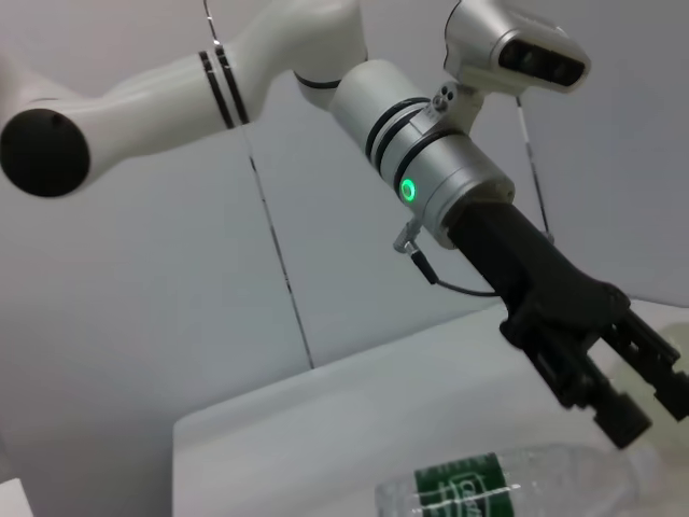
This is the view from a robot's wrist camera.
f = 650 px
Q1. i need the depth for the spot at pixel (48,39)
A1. 861 millimetres

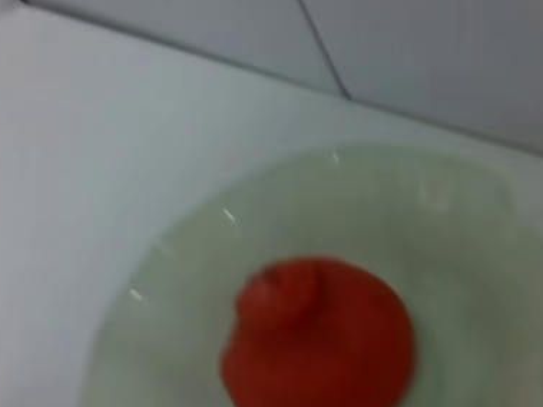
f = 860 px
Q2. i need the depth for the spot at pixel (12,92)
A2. 722 millimetres

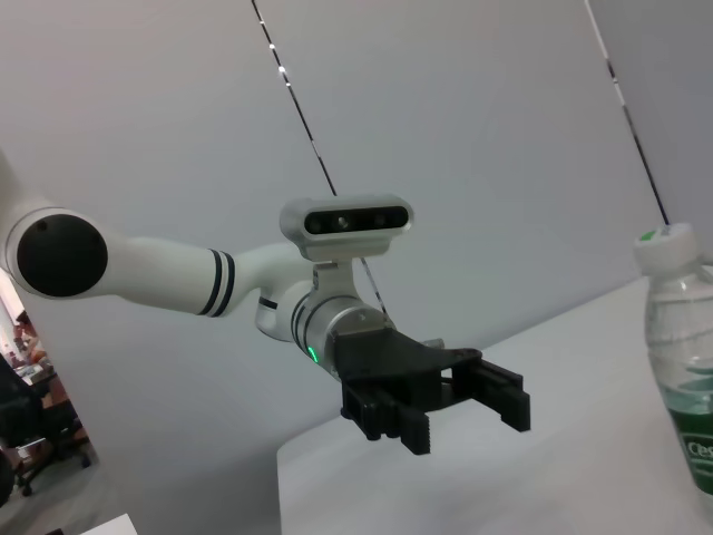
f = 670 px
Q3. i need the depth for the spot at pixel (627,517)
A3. 453 millimetres

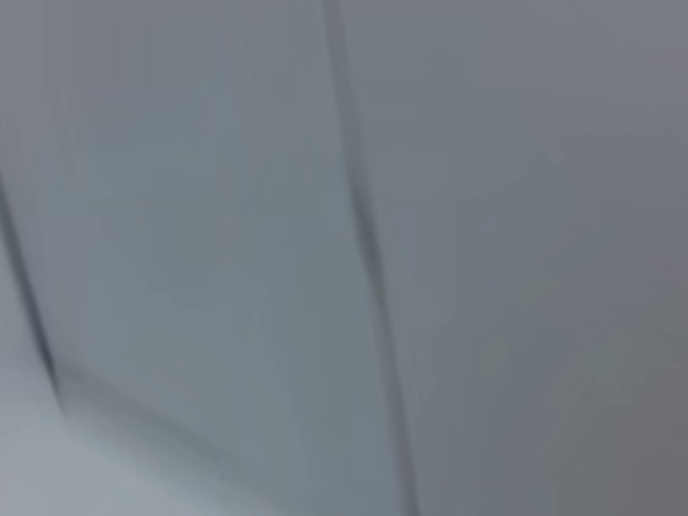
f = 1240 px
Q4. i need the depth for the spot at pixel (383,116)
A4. 553 millimetres

